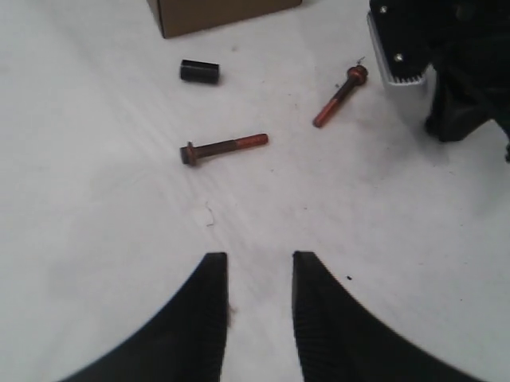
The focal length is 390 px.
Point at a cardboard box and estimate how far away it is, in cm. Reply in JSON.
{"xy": [214, 15], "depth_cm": 37.8}
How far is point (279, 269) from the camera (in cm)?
28.7
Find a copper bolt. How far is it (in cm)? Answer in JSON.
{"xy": [340, 97], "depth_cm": 35.3}
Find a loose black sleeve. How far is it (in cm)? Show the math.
Pixel: (200, 71)
Edge pixels: (180, 70), (219, 74)
Apparent span = √((219 − 180)² + (74 − 70)²) = 39 px
True span ≈ 3.4 cm
Depth = focal length × true span / apparent span = 390 × 3.4 / 39 = 34.0 cm
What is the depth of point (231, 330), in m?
0.27
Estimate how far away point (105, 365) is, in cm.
6.4
